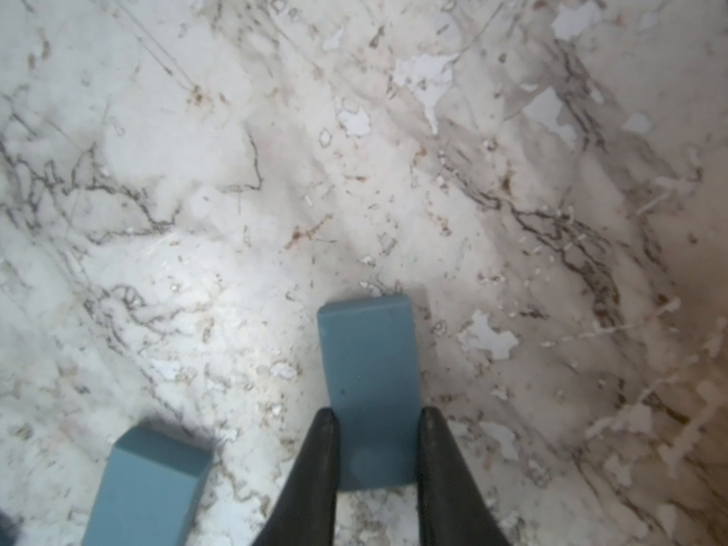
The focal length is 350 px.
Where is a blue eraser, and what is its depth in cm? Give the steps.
Pixel: (372, 381)
Edge pixels: (330, 398), (420, 387)
Size in pixels = sqrt((420 - 330)**2 + (398 - 387)**2) = 91 px
Actual size ~ 2.4 cm
Depth = focal length * actual size / size in pixels = 350 * 2.4 / 91 = 9.2 cm
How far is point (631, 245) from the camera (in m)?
0.096
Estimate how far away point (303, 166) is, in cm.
9.6
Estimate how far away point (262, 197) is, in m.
0.097
